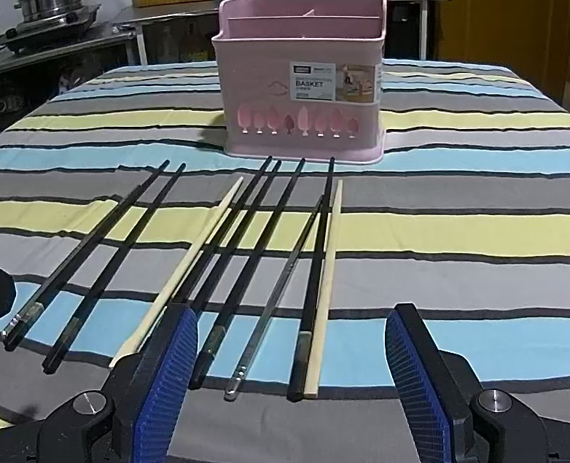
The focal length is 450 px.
> Is pixel column 41, row 250 in front of pixel column 422, row 305, as seen from the camera? (yes/no)
no
> Tell me whether pixel column 68, row 286 is closer to the camera than pixel column 102, row 71. (yes/no)
yes
> Which of these is closer to the viewer: pixel column 496, row 98 or pixel column 48, row 109? Tell me briefly.
Pixel column 496, row 98, I think.
> From this vantage point, how far off is pixel column 350, row 197? Tell me briefly.
About 13.3 inches from the camera.
